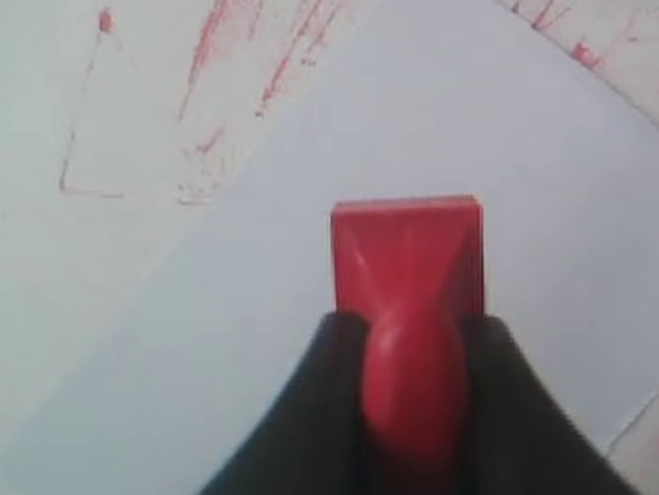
Question: depth of pixel column 329, row 84
1: 152 centimetres
2: 39 centimetres
3: 78 centimetres
4: 20 centimetres
Answer: 4: 20 centimetres

Question: What is the distance between the camera and pixel column 372, row 422?
1: 20 centimetres
2: 10 centimetres
Answer: 2: 10 centimetres

Question: Measure how much further back pixel column 263, row 186 is relative to pixel column 389, row 386.
1: 11 centimetres
2: 6 centimetres
Answer: 1: 11 centimetres

Question: Has pixel column 40, row 237 got more than 10 centimetres of space between it and the camera?
1: Yes
2: No
Answer: 1: Yes

Question: Judging from the image, how far is pixel column 40, row 237 from pixel column 473, row 135?
1: 10 centimetres
2: 6 centimetres
Answer: 1: 10 centimetres

Question: camera to pixel column 473, row 135 distance pls
1: 13 centimetres
2: 20 centimetres
3: 9 centimetres
Answer: 2: 20 centimetres

Question: Camera-to-pixel column 114, row 488 range?
1: 22 centimetres
2: 3 centimetres
3: 12 centimetres
4: 6 centimetres
Answer: 1: 22 centimetres

